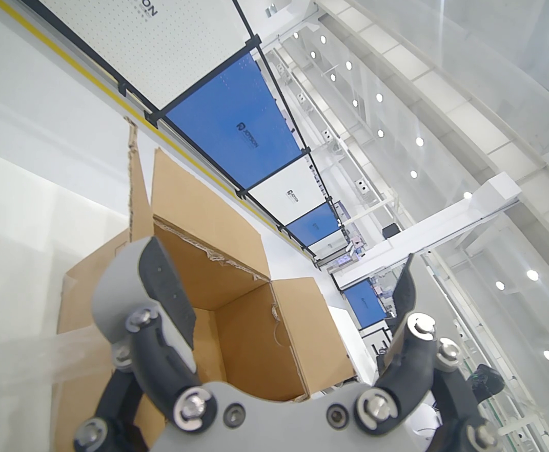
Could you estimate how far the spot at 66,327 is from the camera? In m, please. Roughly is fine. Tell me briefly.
Looking through the camera, the spot at 66,327 is about 0.27m away.
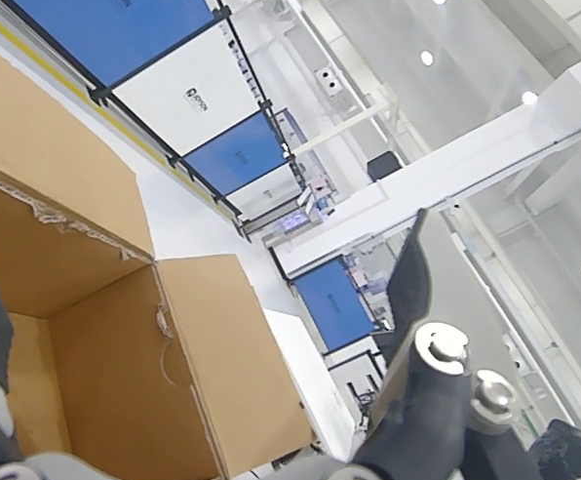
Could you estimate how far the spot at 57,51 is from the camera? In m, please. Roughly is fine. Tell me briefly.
Looking through the camera, the spot at 57,51 is about 2.61m away.
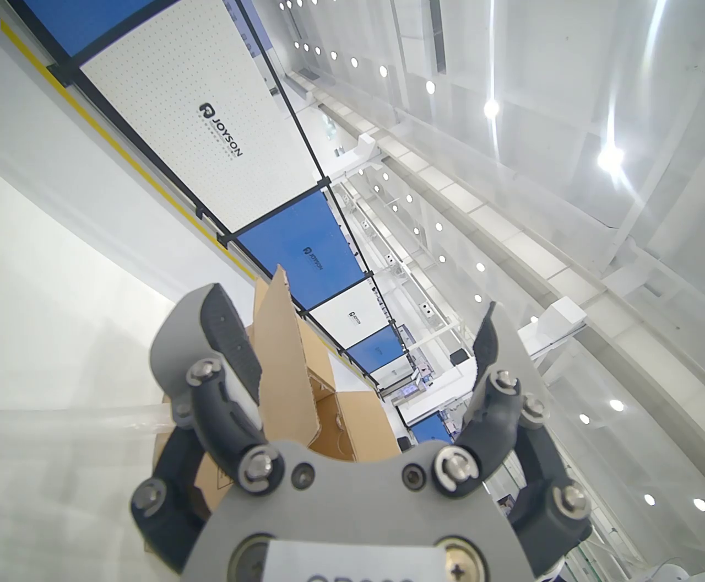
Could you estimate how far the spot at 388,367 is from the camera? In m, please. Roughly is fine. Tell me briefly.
Looking through the camera, the spot at 388,367 is about 5.47m away.
